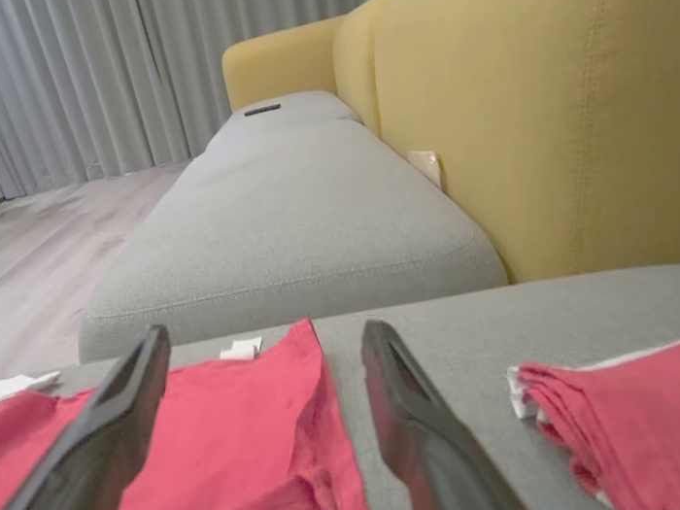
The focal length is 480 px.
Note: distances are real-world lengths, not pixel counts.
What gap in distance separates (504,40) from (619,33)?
0.151m

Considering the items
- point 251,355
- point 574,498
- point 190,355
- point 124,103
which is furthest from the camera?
point 124,103

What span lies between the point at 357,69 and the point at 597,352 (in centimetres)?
161.0

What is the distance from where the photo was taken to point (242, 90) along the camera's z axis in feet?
9.173

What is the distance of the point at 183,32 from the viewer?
338.4cm

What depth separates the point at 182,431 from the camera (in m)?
0.273

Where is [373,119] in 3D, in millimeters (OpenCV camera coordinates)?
(98, -426, 1602)

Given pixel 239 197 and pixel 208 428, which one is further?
pixel 239 197

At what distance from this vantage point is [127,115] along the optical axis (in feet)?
11.555

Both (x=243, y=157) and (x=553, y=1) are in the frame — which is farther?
(x=243, y=157)

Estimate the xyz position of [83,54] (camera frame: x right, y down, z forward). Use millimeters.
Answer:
(-1857, -1465, 3335)

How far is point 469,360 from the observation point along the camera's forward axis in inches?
12.64

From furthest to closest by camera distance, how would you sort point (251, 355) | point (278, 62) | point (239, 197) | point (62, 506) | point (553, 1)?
1. point (278, 62)
2. point (239, 197)
3. point (553, 1)
4. point (251, 355)
5. point (62, 506)

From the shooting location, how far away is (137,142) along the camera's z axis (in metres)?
3.600

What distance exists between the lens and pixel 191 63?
3.466m

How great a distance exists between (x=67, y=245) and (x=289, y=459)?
7.317 feet

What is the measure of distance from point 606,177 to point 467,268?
166 mm

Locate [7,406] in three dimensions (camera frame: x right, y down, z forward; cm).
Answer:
(-22.9, 10.4, 29.0)

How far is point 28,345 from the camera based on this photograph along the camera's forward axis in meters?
1.230

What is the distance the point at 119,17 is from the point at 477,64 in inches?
135.19

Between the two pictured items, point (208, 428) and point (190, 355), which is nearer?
point (208, 428)

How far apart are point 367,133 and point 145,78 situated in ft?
9.252

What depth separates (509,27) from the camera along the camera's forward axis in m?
0.575
